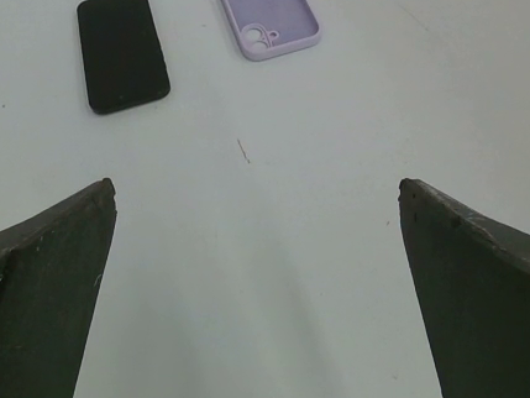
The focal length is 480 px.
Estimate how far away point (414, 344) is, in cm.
30.2
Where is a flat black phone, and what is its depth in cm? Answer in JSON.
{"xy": [122, 50], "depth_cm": 44.7}
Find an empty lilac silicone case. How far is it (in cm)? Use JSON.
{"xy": [266, 0], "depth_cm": 47.1}
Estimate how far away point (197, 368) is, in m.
0.30
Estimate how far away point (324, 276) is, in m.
0.33
